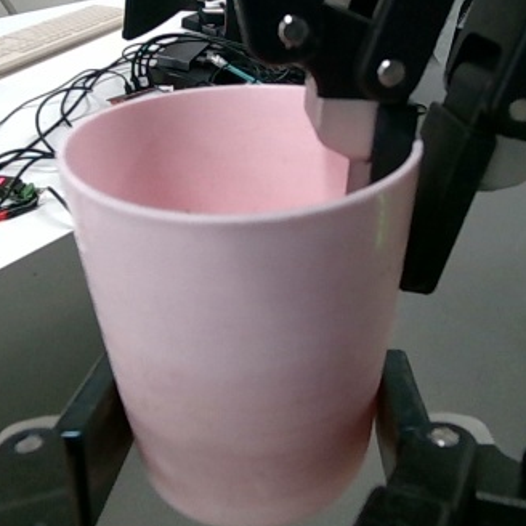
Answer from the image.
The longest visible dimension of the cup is 9.6 cm.
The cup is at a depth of 9.5 cm.
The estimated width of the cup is 5.8 cm.
